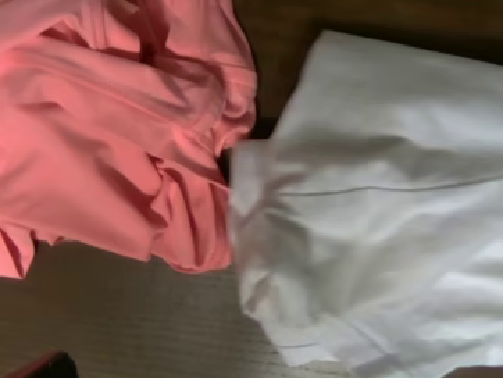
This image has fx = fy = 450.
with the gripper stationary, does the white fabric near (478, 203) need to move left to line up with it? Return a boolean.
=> true
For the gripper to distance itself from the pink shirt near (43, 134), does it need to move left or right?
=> right
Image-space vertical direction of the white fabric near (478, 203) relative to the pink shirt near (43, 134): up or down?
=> down
